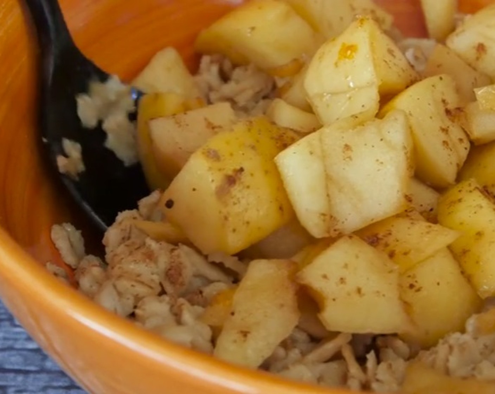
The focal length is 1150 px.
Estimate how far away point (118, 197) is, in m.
0.219
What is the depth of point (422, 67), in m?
0.241
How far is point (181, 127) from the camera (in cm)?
21.5
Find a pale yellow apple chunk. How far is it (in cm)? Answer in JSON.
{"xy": [231, 189], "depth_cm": 19.9}
